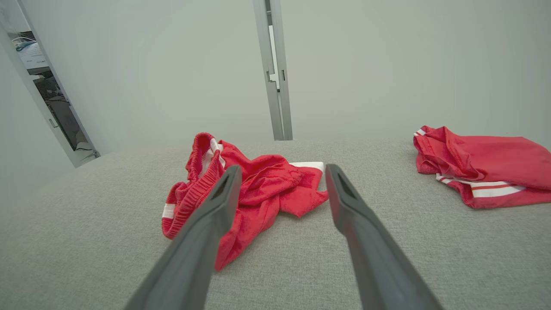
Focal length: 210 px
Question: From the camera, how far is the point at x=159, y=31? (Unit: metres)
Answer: 0.765 metres

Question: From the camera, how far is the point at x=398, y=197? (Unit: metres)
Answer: 0.295 metres

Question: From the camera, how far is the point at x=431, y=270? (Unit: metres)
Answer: 0.205 metres

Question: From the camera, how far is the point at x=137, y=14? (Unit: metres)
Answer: 0.751 metres

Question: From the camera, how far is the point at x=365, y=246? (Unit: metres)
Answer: 0.069 metres

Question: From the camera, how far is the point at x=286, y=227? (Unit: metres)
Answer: 0.272 metres

